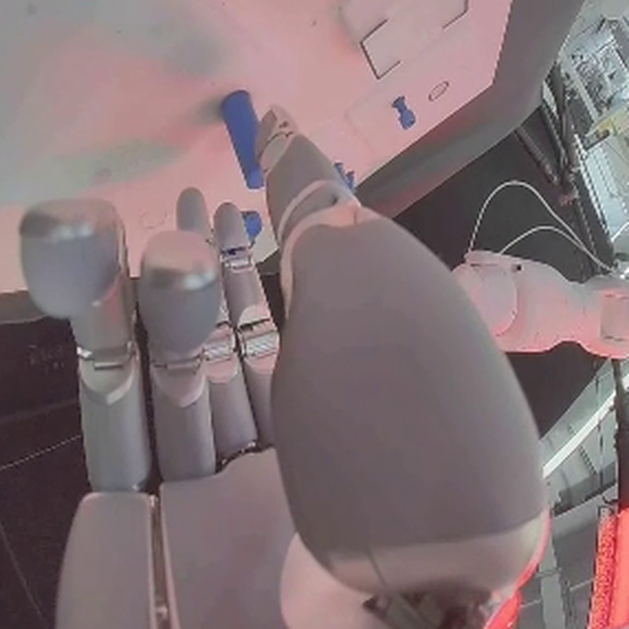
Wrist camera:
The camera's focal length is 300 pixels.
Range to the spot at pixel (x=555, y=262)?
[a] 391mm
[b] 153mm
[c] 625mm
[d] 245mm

[c]

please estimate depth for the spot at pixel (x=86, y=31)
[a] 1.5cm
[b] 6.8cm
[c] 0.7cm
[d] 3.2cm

[b]

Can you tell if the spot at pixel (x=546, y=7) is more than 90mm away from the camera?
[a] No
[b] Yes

[b]

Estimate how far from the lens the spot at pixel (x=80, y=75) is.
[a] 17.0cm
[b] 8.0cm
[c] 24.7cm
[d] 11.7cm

[b]

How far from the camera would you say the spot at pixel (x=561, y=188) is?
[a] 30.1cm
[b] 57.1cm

[b]

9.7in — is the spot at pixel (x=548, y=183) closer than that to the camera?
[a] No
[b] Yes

[a]

